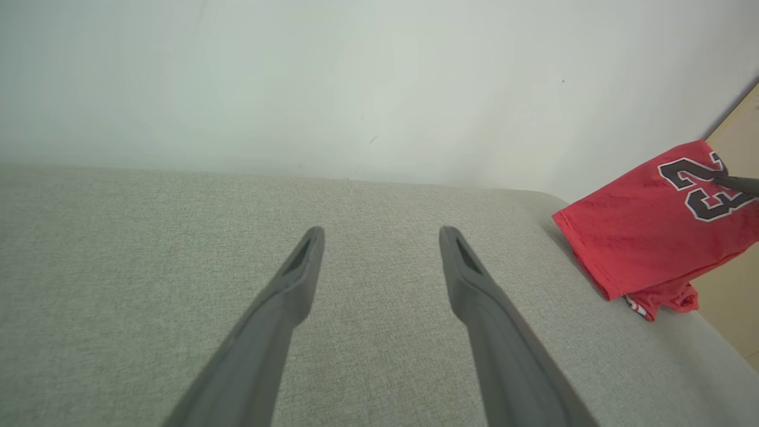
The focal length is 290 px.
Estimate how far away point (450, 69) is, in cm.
48.6
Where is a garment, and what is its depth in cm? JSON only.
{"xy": [662, 226], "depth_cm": 33.1}
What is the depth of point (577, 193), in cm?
88.6
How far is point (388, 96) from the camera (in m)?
0.48
